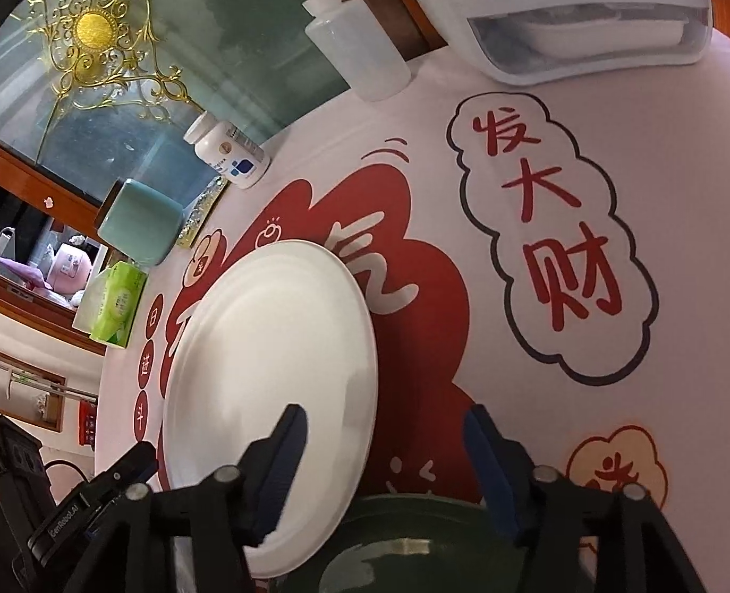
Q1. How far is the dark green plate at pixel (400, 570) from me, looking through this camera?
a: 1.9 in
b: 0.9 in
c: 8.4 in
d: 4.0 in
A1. d

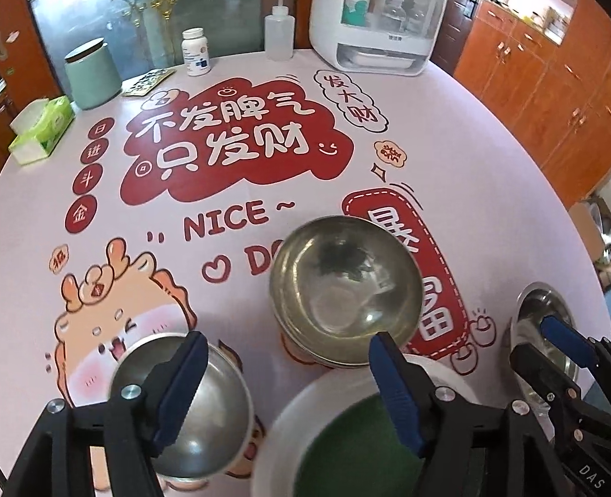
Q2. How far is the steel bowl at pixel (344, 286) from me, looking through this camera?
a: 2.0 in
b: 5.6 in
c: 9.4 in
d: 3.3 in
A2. c

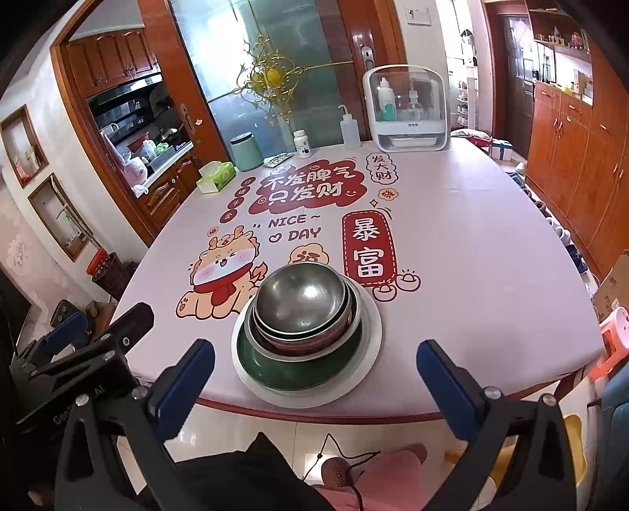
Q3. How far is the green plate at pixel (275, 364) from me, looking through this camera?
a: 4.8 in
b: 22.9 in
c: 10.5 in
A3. c

